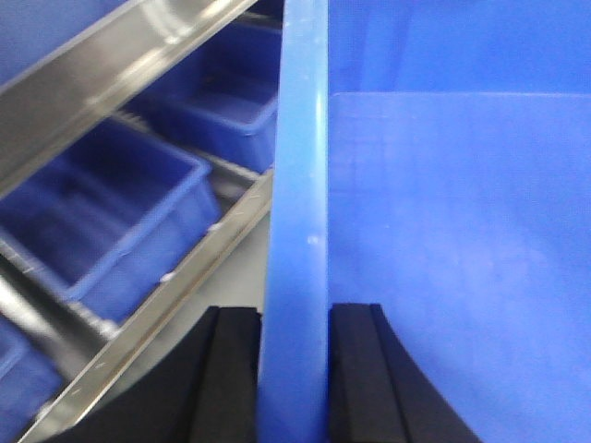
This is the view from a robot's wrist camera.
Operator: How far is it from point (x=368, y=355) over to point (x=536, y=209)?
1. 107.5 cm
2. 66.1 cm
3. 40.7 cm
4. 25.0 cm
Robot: 4.
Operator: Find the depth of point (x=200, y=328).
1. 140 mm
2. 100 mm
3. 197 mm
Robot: 2.
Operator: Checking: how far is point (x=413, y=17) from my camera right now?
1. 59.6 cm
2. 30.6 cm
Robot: 2.
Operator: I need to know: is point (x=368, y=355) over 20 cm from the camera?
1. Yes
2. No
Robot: 2.
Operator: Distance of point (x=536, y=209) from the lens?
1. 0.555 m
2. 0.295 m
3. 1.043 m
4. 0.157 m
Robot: 2.
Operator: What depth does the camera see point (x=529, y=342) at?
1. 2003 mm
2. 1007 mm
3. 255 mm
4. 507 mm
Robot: 3.
